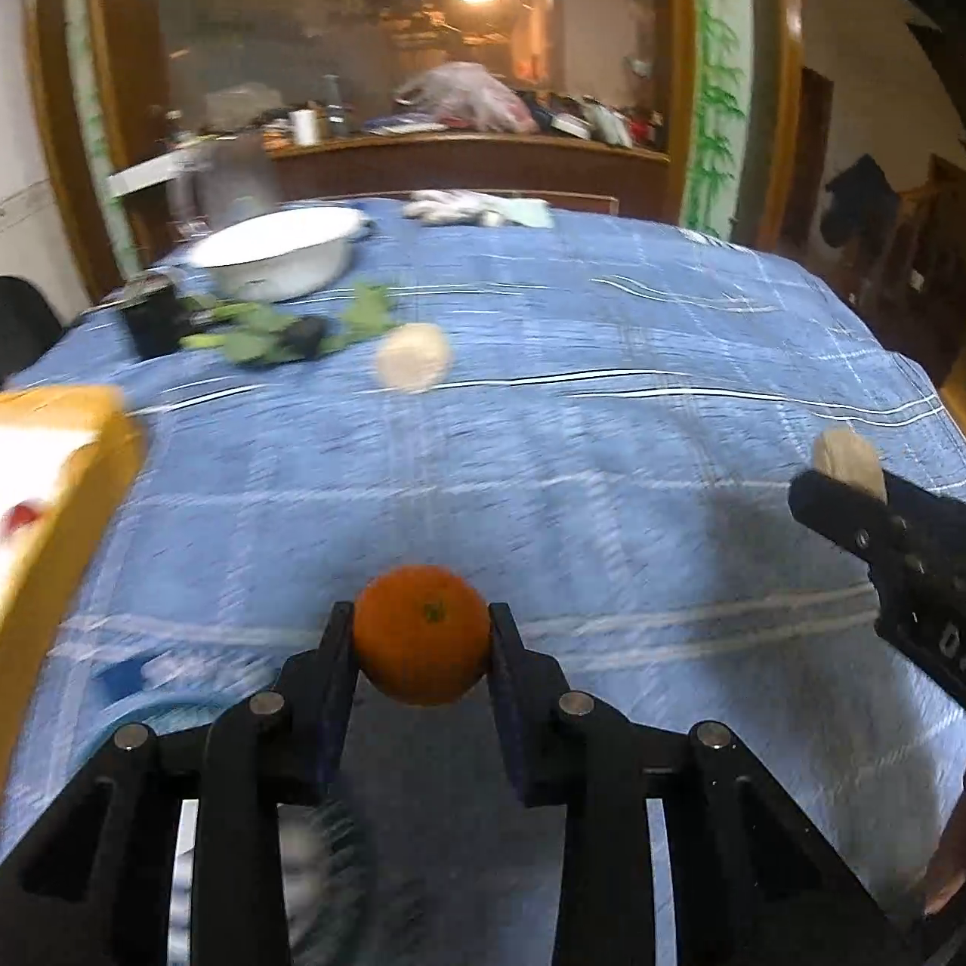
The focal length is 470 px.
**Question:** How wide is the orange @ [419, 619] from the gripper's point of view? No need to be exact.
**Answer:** It measures about 3 cm.

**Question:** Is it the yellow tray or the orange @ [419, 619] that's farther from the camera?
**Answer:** The yellow tray lies farther out.

